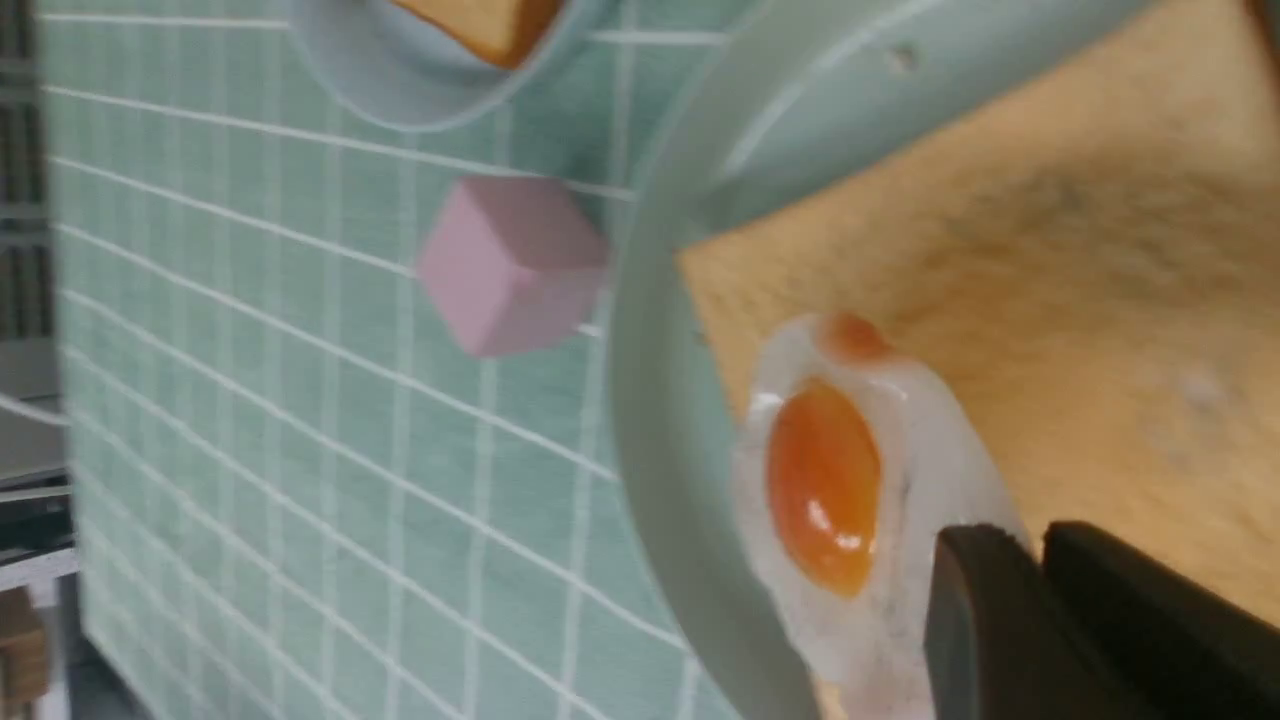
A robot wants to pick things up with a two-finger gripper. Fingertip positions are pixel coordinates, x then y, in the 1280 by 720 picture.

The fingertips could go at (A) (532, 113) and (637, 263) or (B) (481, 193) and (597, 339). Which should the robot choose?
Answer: B

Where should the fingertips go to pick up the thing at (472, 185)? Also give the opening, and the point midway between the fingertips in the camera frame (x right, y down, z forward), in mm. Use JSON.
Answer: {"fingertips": [[490, 171], [579, 369]], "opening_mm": 67, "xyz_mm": [-37, -32, 265]}

